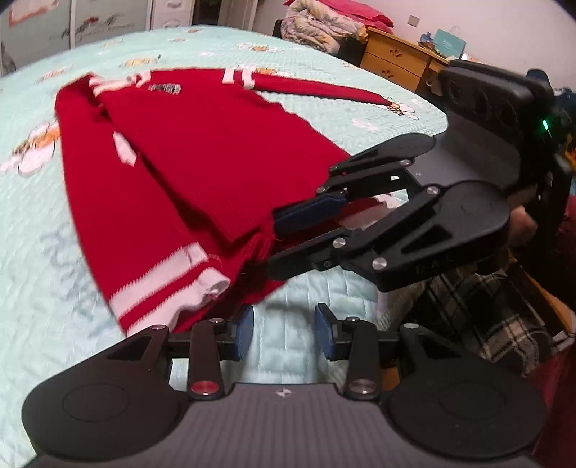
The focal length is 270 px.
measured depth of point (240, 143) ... 0.291 metres
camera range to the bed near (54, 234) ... 0.178 metres
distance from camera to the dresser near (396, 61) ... 1.227 metres
